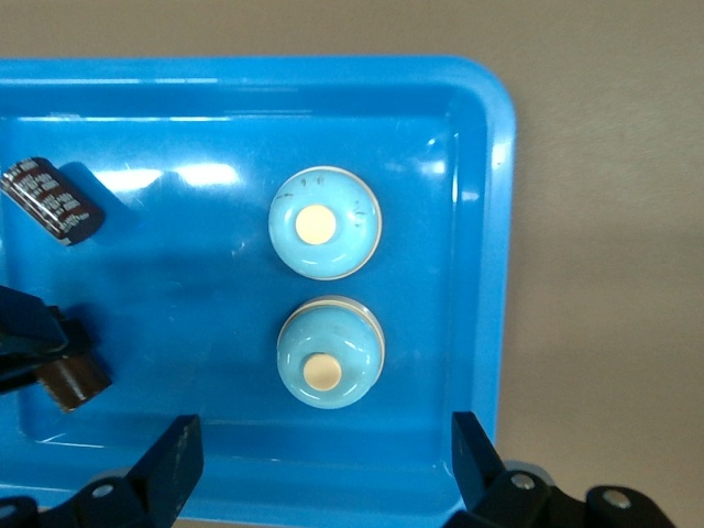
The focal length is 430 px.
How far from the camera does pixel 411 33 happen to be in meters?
0.24

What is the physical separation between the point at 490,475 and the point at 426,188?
166 millimetres

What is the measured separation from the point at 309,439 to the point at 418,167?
7.15 inches

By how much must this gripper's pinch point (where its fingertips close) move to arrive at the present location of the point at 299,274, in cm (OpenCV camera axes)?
(-2.0, -5.5, 7.2)

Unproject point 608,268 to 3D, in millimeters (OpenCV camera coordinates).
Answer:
(147, 2, 244)

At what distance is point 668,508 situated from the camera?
25.9cm

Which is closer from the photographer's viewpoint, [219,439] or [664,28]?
[664,28]

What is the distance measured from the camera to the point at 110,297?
0.27m

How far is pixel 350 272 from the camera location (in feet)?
0.78

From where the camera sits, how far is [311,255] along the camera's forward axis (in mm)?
219

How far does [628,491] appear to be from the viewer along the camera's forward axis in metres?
0.10

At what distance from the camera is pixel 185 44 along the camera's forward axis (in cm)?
24.9

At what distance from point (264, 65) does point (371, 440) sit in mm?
226

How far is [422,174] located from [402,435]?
0.16 metres

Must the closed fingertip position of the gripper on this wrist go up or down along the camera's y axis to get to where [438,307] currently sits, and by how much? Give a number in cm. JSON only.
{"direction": "up", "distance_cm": 3.5}

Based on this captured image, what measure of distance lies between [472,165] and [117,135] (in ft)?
0.69

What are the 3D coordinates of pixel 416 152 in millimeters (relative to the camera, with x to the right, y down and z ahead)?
(35, -65, 243)

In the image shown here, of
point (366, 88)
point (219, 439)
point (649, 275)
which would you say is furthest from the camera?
point (219, 439)

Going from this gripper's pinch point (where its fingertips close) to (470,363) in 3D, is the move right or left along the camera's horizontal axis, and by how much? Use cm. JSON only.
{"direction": "right", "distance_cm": 7.3}

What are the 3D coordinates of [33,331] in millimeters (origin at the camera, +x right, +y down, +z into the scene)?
(-143, 29, 188)

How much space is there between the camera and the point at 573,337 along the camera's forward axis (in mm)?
251

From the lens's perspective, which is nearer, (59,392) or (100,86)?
(100,86)

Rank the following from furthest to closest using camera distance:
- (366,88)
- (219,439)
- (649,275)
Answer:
(219,439)
(649,275)
(366,88)

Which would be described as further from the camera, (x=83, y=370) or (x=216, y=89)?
(x=83, y=370)

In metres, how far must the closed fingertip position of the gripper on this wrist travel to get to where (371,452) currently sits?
0.12

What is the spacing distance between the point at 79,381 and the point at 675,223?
1.188 feet

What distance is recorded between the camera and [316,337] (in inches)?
8.87
